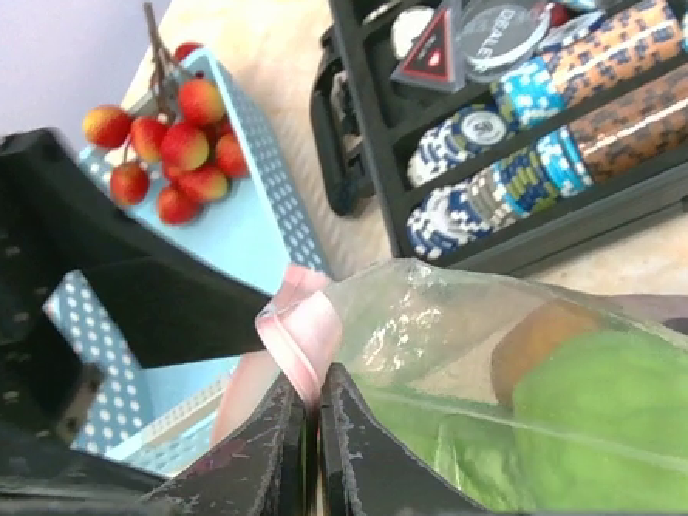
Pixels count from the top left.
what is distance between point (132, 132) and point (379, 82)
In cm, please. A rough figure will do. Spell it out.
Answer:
twenty-one centimetres
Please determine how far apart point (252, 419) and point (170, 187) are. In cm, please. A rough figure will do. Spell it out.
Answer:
fifty centimetres
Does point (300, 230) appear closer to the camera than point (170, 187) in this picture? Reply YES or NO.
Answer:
YES
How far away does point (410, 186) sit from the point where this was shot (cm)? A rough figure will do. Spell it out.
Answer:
forty-four centimetres
